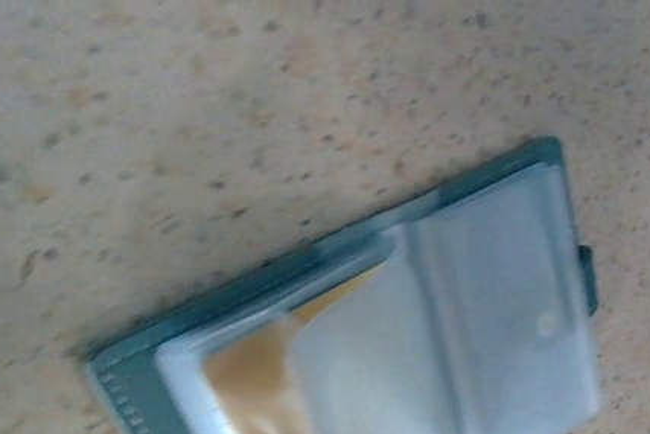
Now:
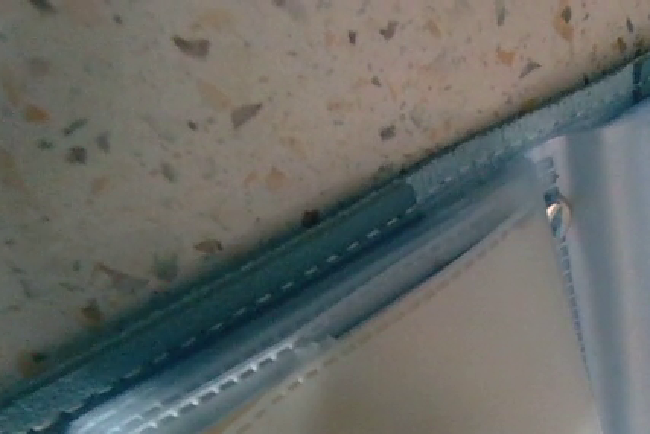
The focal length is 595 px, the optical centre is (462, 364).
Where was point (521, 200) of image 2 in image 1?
[380, 255]
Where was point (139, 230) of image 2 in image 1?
[187, 264]
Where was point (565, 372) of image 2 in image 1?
[408, 352]
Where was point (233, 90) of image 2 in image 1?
[233, 203]
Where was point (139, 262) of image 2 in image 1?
[186, 279]
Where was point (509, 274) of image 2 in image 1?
[371, 294]
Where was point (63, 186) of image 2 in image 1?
[158, 243]
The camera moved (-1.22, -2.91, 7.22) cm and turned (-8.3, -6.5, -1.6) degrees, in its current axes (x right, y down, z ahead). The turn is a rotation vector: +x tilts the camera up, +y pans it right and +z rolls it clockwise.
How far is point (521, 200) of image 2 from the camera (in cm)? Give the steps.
Match in image 1: (380, 255)
Lens distortion: small
Without the rotation = (380, 255) rotated by (8.3, 6.5, 1.6) degrees = (451, 163)
Shift in x = 451 − 521 = -70 px
Pixels from centre = 451 − 462 = -11 px
Depth = (focal length × move right − pixels from centre × move ahead) ÷ shift = (595 × (-1.22) − (-11) × 7.22) ÷ (-70) = (-725.9 − (-79.42)) ÷ (-70) = -646.48 ÷ (-70) = 9.2 cm
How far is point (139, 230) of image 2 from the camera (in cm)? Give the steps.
Match in image 1: (187, 264)
Lens distortion: small
Without the rotation = (187, 264) rotated by (8.3, 6.5, 1.6) degrees = (261, 172)
Shift in x = 261 − 139 = 122 px
Pixels from centre = 261 − 462 = -201 px
Depth = (focal length × move right − pixels from centre × move ahead) ÷ shift = (595 × (-1.22) − (-201) × 7.22) ÷ 122 = (-725.9 − (-1451.22)) ÷ 122 = 725.32 ÷ 122 = 5.9 cm
